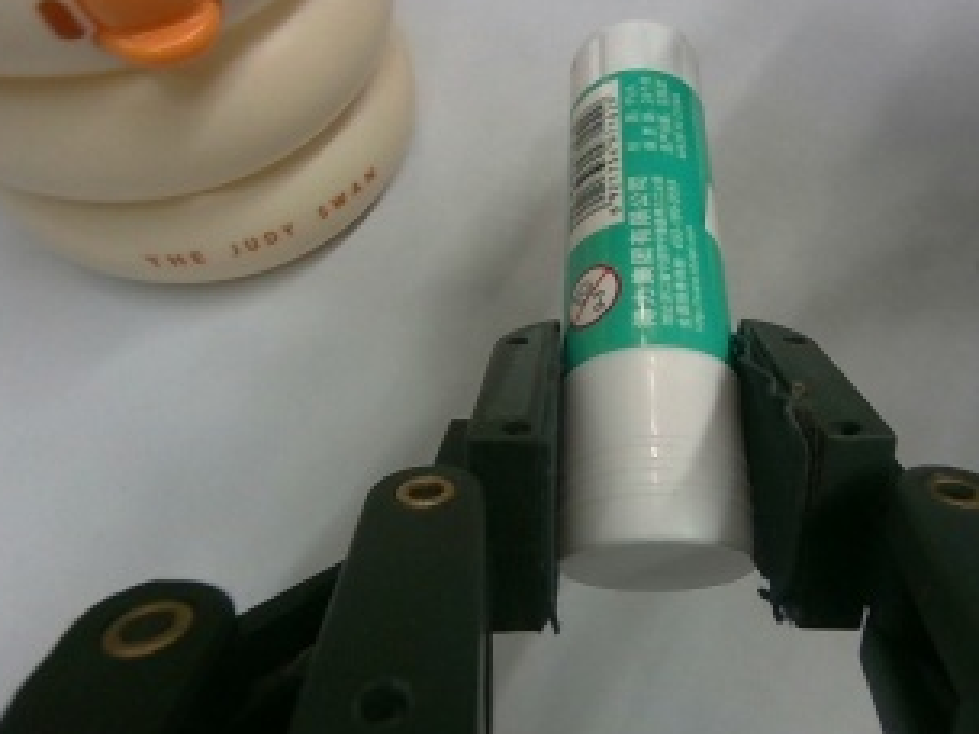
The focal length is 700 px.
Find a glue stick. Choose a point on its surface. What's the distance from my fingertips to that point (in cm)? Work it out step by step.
Where the fingertips would meet: at (642, 404), depth ≈ 11.4 cm
Glue stick: at (655, 532), depth ≈ 7.3 cm
Ahead = object depth - fingertip depth = 7.3 - 11.4 = -4.1 cm
Right of the fingertips ≈ -0.2 cm
Down from the fingertips ≈ 1.1 cm
Total distance = √(ahead² + right² + down²) = √((-4.1)² + (-0.2)² + 1.1²) = 4.2 cm
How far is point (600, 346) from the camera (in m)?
0.08
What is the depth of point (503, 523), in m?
0.07
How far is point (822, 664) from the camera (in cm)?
15.0
